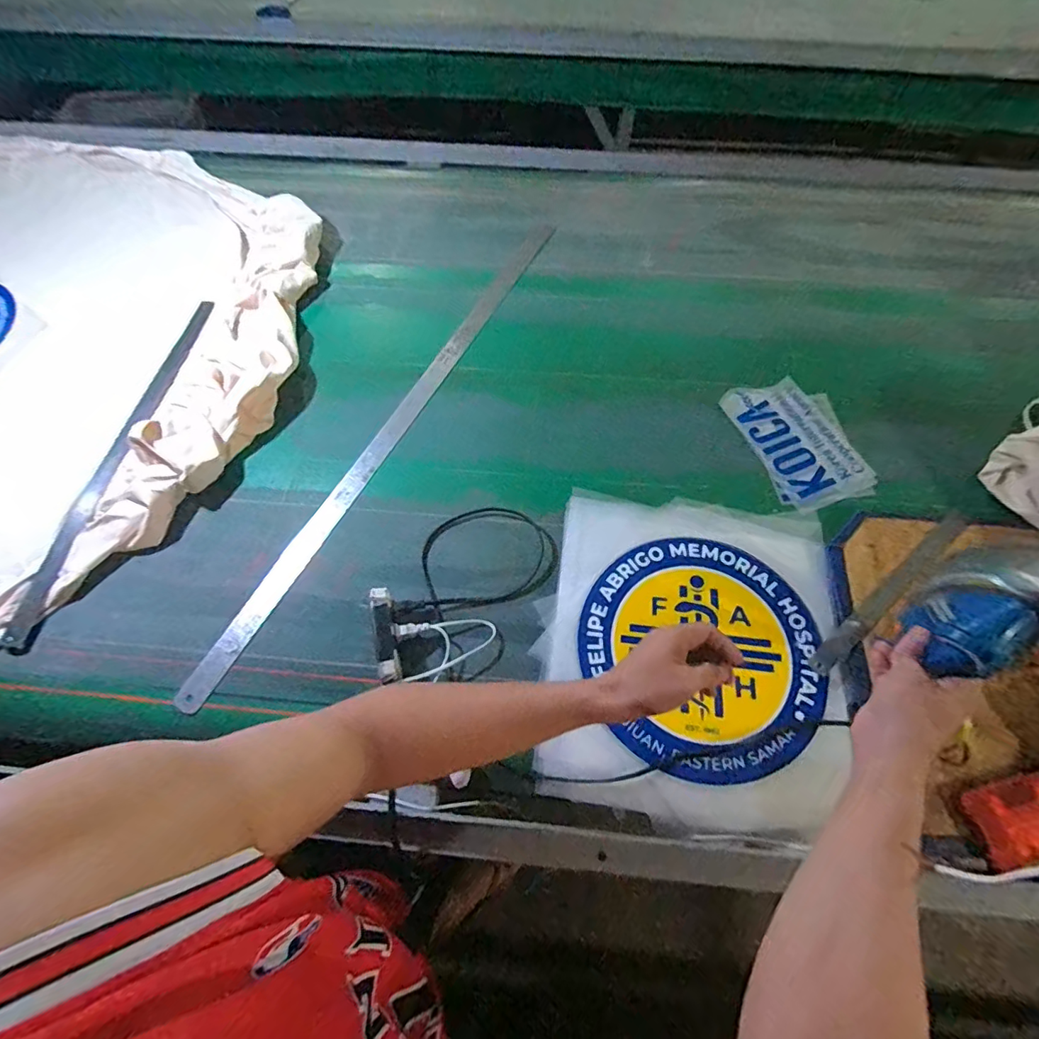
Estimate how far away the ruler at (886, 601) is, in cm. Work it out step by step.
Edge pixels: (963, 516), (815, 670)
Actual size ≈ 27.6 cm
Size in pixels = √((963 − 815)² + (670 − 516)²) = 214 px
Focal length ≈ 500 px
Distance = focal length × actual size / size in pixels = 500 × 27.6 / 214 = 64.5 cm
